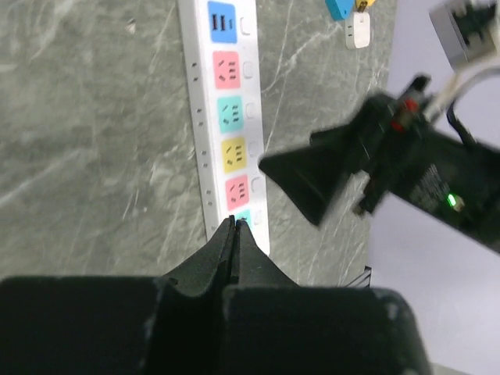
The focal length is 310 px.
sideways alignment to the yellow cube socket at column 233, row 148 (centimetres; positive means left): 1.3
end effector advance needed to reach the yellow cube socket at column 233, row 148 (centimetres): 15.6
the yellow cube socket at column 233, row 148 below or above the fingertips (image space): above
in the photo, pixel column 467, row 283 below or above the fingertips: below
